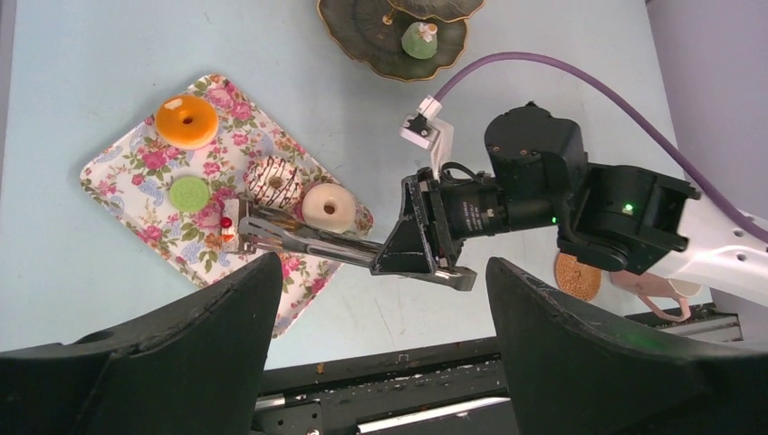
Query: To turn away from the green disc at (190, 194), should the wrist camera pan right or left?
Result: Right
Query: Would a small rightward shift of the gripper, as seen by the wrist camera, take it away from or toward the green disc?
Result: Away from
